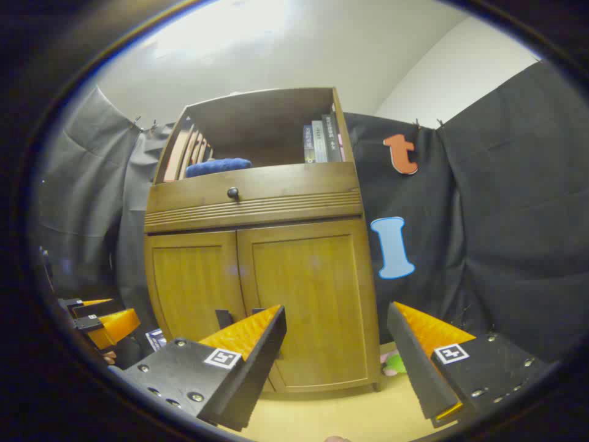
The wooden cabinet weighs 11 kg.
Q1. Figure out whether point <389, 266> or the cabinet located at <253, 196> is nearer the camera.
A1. the cabinet located at <253, 196>

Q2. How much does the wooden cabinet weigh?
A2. The wooden cabinet weighs 11 kg.

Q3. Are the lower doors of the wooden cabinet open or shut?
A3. Shut

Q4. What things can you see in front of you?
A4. I can see a wooden cabinet, some books, a blue item on the shelf, dark curtains, and an orange and a blue letter.

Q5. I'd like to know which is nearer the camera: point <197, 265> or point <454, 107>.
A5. point <197, 265>

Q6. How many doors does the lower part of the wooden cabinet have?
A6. The lower part of the cabinet has two doors.

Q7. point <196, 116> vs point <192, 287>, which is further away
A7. point <196, 116>

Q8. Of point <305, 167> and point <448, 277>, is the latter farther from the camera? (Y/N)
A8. Y

